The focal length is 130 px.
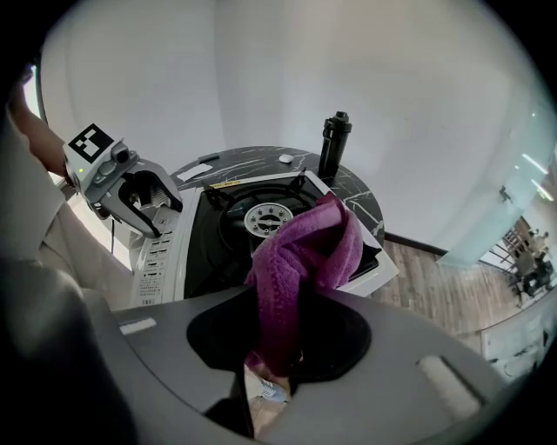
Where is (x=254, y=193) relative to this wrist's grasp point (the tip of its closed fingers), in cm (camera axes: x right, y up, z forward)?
(-3.5, 9.9, 10.4)

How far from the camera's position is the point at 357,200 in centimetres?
35.7

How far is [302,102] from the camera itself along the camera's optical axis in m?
0.659

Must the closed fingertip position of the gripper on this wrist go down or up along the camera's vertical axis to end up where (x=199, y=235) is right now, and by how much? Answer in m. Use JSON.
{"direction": "up", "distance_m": 0.034}

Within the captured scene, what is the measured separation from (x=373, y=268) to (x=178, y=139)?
1171mm

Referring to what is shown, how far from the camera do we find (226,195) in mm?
188

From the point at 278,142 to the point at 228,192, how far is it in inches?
34.33

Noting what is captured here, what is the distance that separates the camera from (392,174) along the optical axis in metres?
0.754

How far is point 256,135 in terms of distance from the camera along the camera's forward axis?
0.908 meters

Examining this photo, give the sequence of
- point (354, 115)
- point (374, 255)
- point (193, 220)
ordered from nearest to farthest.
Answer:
point (374, 255), point (193, 220), point (354, 115)

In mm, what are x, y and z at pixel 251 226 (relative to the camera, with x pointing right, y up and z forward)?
(-39, -7, 171)

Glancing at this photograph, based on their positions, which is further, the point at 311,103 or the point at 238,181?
the point at 311,103

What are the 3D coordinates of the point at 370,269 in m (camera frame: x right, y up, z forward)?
(0.104, -0.056, 0.129)

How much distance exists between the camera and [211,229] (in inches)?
6.51

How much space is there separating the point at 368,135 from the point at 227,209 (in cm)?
96.4

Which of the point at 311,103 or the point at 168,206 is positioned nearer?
the point at 168,206

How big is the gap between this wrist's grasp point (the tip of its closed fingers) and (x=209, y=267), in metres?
0.073

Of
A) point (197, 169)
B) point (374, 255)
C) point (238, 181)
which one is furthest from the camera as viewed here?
point (197, 169)

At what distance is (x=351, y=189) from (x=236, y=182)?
1.180ft

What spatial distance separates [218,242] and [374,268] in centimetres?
19.1

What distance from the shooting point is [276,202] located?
8.14 inches

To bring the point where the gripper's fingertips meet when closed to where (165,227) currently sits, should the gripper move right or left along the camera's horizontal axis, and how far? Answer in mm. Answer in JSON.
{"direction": "left", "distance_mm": 165}

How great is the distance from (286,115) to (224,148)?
0.639 m

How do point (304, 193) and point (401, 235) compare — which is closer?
point (304, 193)

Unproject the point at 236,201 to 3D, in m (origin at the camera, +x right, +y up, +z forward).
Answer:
(-0.068, 0.031, 0.196)

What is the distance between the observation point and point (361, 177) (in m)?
0.872

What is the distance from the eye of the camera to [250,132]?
90.7 centimetres
